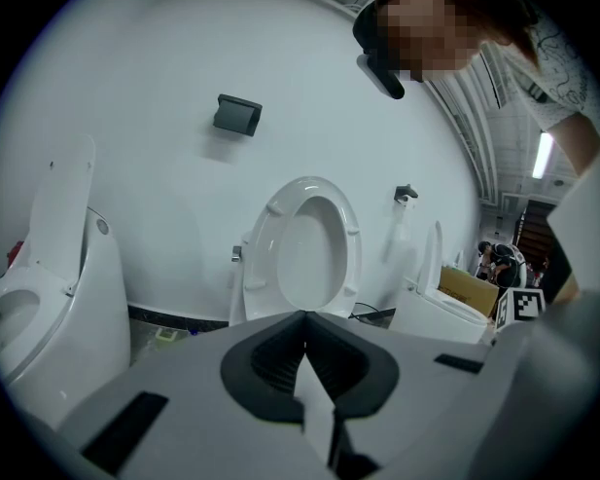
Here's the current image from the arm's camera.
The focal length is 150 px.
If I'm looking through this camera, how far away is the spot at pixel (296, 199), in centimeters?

37.5 centimeters

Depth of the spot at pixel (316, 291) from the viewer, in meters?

0.438 meters

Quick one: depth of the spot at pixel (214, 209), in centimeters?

55.9 centimeters

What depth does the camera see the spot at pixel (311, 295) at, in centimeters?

43.1 centimeters

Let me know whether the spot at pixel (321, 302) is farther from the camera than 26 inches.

No

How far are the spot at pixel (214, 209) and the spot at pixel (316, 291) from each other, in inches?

20.2 inches

